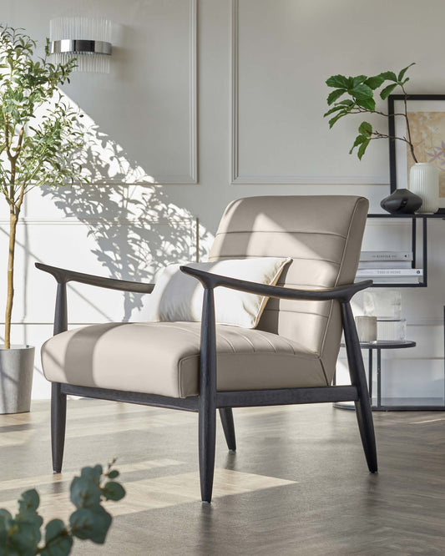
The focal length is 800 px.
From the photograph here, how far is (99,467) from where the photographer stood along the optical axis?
0.45 metres

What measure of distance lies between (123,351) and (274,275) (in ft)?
2.01

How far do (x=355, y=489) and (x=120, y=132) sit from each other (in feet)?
8.85

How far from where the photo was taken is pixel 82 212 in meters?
4.36

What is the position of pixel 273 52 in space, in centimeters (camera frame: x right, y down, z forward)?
(28, -123, 438)

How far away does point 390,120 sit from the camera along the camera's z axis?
432 cm

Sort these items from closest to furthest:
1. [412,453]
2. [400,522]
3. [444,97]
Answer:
[400,522], [412,453], [444,97]

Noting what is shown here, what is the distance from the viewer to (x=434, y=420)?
3.59 metres

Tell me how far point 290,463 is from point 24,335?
2183 millimetres

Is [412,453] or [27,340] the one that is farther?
[27,340]

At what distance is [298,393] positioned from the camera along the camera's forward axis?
7.50 ft

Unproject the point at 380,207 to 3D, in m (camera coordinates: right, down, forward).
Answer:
(0.86, -0.38, 4.38)

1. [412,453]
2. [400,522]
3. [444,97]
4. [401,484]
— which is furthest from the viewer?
[444,97]

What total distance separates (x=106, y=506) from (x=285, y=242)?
1112mm

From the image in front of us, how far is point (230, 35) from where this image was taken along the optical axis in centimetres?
437

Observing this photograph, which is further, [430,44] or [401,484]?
[430,44]

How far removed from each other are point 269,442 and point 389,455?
1.51ft

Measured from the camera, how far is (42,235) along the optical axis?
171 inches

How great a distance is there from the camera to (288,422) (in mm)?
3479

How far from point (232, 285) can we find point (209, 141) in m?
2.33

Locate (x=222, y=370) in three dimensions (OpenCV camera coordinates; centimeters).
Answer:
(0, 24, 213)

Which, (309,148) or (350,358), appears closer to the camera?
(350,358)

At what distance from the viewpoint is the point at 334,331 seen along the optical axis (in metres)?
2.47
